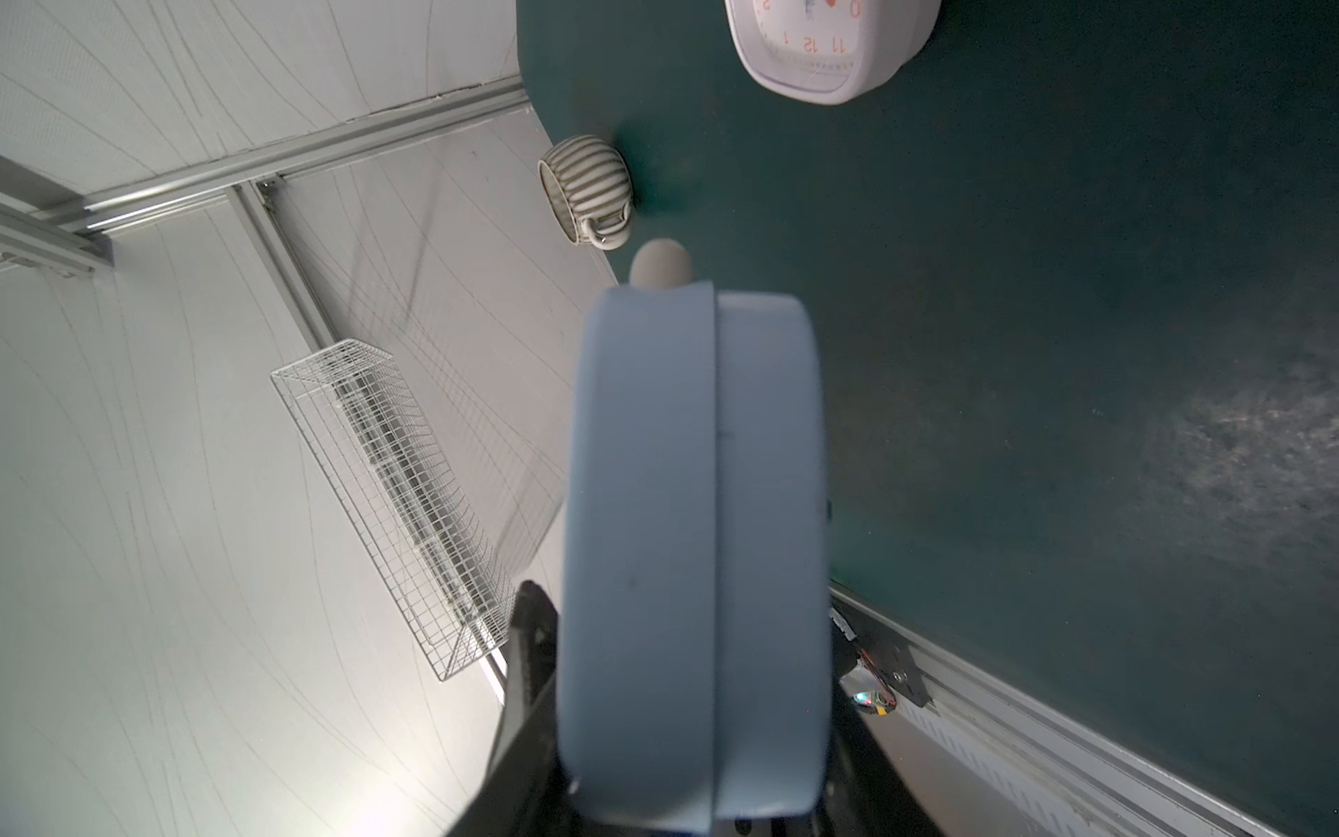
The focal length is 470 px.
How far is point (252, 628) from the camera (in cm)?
59.6
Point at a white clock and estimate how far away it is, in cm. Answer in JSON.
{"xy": [833, 58], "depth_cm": 18.6}
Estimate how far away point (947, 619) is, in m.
0.343
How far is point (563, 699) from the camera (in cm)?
6.4
